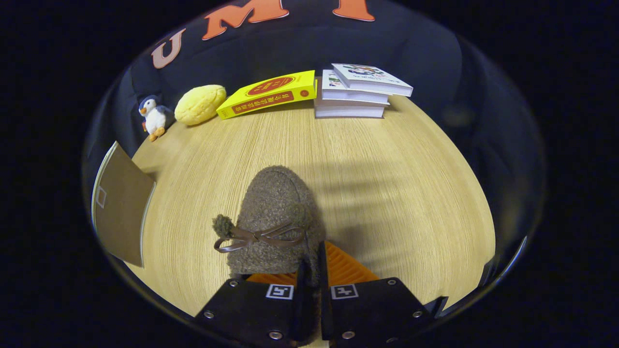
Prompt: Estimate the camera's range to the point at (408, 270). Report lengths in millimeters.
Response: 139 millimeters

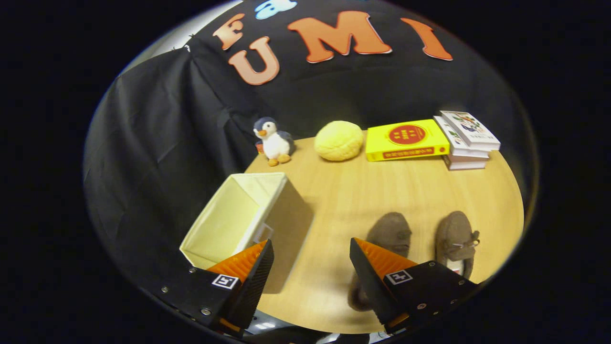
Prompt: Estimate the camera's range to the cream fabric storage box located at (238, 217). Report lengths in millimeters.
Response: 399 millimeters

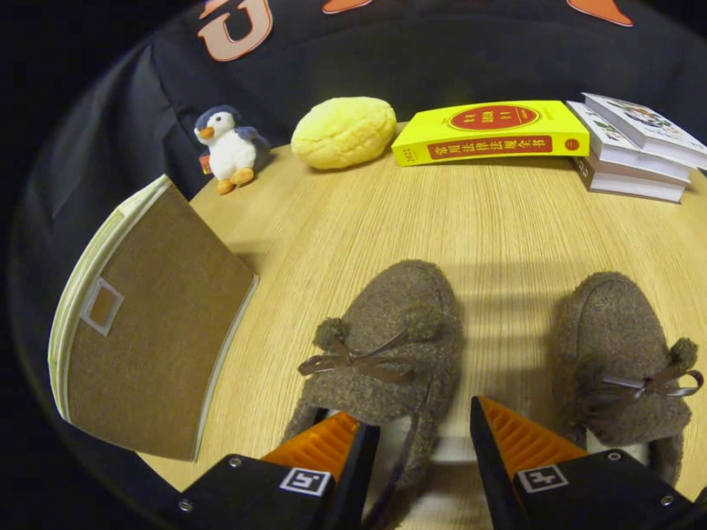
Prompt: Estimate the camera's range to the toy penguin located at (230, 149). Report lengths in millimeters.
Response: 513 millimeters

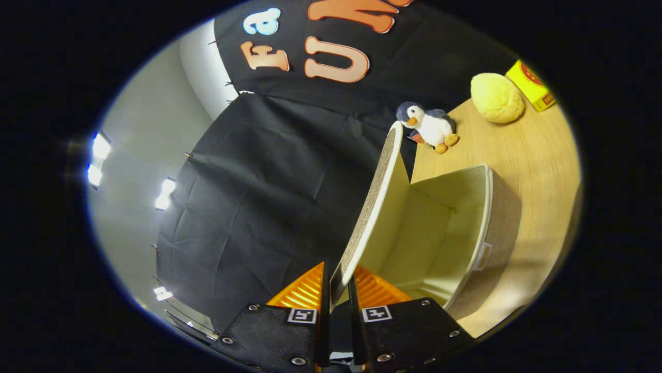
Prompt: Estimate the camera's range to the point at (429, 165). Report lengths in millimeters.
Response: 578 millimeters

